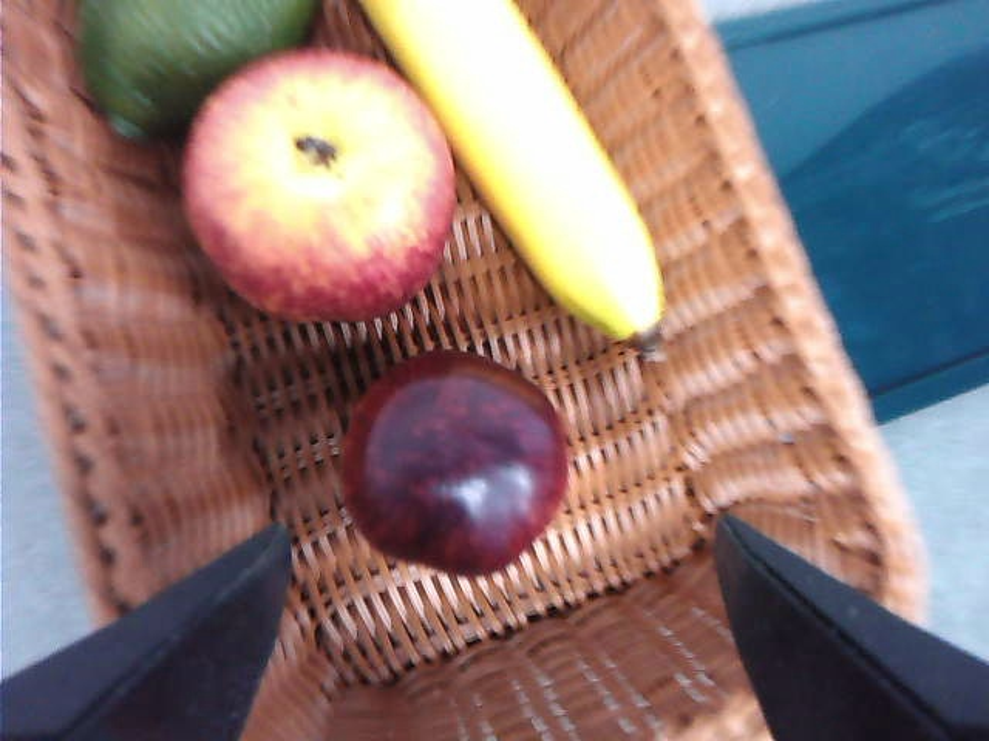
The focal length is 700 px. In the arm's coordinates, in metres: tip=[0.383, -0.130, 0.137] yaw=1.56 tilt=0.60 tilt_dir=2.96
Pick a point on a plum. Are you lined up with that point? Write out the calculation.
Plum: pixel (456, 460)
Spot straight below the gripper: (488, 539)
Offset right in the image ≈ -0.008 m
Offset up in the image ≈ 0.019 m
Image right, in the arm's axes = (cos(yaw), sin(yaw)) = (cos(1.56), sin(1.56)) = (0.011, 1.000)
Image up, in the arm's axes = (-sin(yaw), cos(yaw)) = (-1.000, 0.011)
Move = offset right × image right + offset up × image up = -0.008 × (0.011, 1.000) + 0.019 × (-1.000, 0.011) = (-0.019, -0.008) m
Target = tip + move = (0.383, -0.130) + (-0.019, -0.008) = (0.364, -0.138) m
Length of the move = √((-0.019)² + (-0.008)²) = 0.021 m
Lined up (within 0.02 m)? 0.021 ≥ 0.02, so no
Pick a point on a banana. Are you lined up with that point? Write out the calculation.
Banana: pixel (518, 147)
Spot straight below the gripper: (488, 539)
Offset right in the image ≈ 0.010 m
Offset up in the image ≈ 0.110 m
Image right, in the arm's axes = (cos(yaw), sin(yaw)) = (cos(1.56), sin(1.56)) = (0.011, 1.000)
Image up, in the arm's axes = (-sin(yaw), cos(yaw)) = (-1.000, 0.011)
Move = offset right × image right + offset up × image up = 0.010 × (0.011, 1.000) + 0.110 × (-1.000, 0.011) = (-0.110, 0.011) m
Target = tip + move = (0.383, -0.130) + (-0.110, 0.011) = (0.273, -0.119) m
Length of the move = √((-0.110)² + 0.011²) = 0.111 m
Lined up (within 0.02 m)? 0.111 ≥ 0.02, so no
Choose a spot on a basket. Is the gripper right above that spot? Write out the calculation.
Basket: pixel (773, 402)
Spot straight below the gripper: (488, 539)
Offset right in the image ≈ 0.084 m
Offset up in the image ≈ 0.038 m
Image right, in the arm's axes = (cos(yaw), sin(yaw)) = (cos(1.56), sin(1.56)) = (0.011, 1.000)
Image up, in the arm's axes = (-sin(yaw), cos(yaw)) = (-1.000, 0.011)
Move = offset right × image right + offset up × image up = 0.084 × (0.011, 1.000) + 0.038 × (-1.000, 0.011) = (-0.037, 0.084) m
Target = tip + move = (0.383, -0.130) + (-0.037, 0.084) = (0.346, -0.046) m
Length of the move = √((-0.037)² + 0.084²) = 0.092 m
Lined up (within 0.02 m)? 0.092 ≥ 0.02, so no
